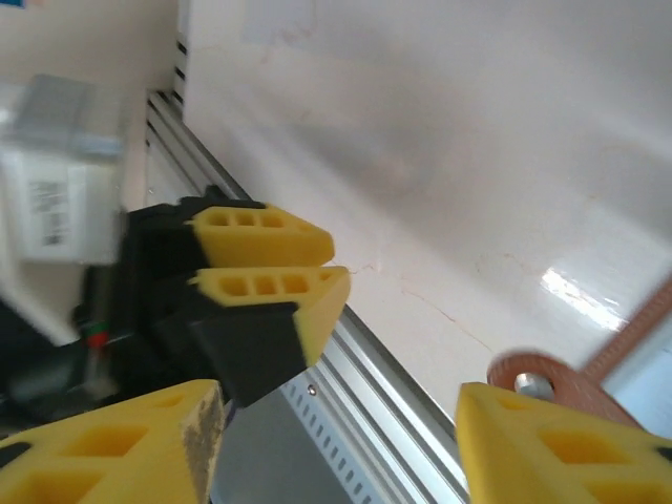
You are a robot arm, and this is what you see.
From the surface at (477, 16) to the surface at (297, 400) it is 32.3cm.
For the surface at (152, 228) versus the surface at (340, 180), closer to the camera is the surface at (152, 228).
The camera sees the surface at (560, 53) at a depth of 16.4cm.
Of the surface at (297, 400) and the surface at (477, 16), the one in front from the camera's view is the surface at (477, 16).
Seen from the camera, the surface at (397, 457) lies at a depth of 28.2cm.
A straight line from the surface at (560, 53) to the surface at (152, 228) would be 17.8cm long.
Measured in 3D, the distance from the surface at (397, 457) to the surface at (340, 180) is 19.4cm.
